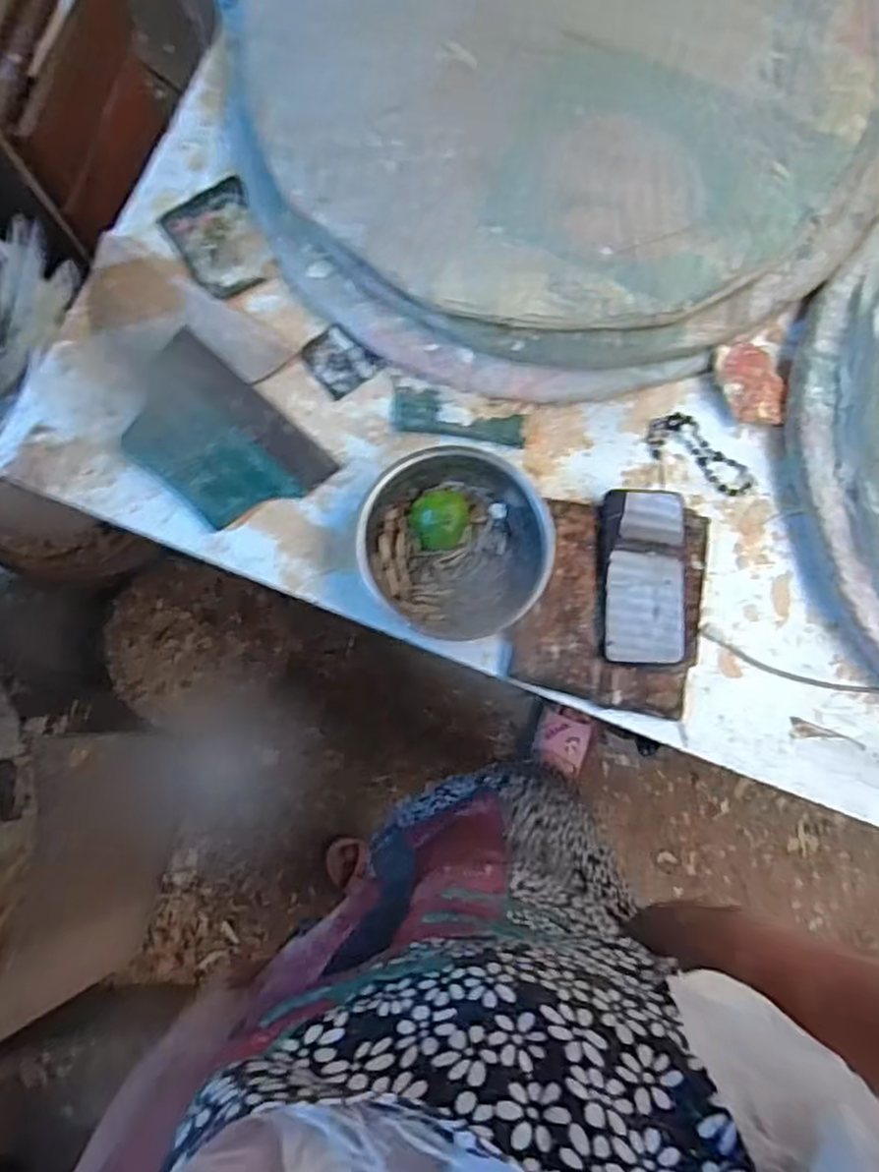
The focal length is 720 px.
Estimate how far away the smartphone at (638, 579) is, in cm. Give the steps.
Edge pixels: (644, 491), (643, 665)
True size across the line of sight ≈ 16.1 cm
Size in pixels = √((644 − 643)² + (665 − 491)²) = 174 px
Distance = focal length × true size / size in pixels = 720 × 16.1 / 174 = 66.6 cm
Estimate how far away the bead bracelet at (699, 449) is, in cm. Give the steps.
Edge pixels: (648, 427), (755, 483)
True size across the line of sight ≈ 11.7 cm
Size in pixels = √((755 − 648)² + (483 − 427)²) = 121 px
Distance = focal length × true size / size in pixels = 720 × 11.7 / 121 = 69.6 cm
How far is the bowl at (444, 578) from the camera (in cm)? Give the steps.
Edge pixels: (355, 545), (556, 545)
True size across the line of sight ≈ 17.9 cm
Size in pixels = 556 − 355 = 201 px
Distance = focal length × true size / size in pixels = 720 × 17.9 / 201 = 64.1 cm
